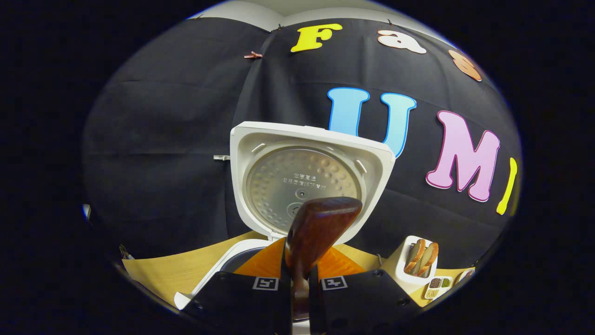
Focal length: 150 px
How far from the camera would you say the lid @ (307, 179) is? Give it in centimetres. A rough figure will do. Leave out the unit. 22
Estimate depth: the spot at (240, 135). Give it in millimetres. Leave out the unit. 190
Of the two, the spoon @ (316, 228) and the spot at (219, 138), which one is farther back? spot at (219, 138)
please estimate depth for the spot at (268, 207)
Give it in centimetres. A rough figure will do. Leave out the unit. 26
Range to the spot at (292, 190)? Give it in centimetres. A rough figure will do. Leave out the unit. 24
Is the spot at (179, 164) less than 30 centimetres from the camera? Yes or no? no
